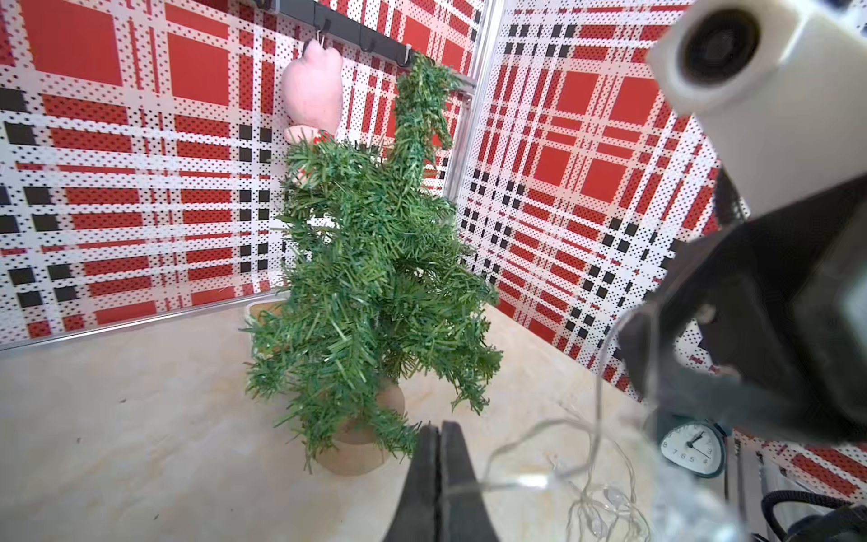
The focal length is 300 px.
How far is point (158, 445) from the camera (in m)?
0.322
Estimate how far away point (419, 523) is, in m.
0.060
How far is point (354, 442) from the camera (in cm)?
32.0
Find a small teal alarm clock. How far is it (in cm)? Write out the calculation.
Pixel: (690, 448)
Edge pixels: (685, 469), (695, 420)
Apparent span = √((695 − 685)² + (469 − 420)²) = 50 px
True span ≈ 7.1 cm
Distance from the camera = focal length × true span / apparent span = 300 × 7.1 / 50 = 42.6 cm
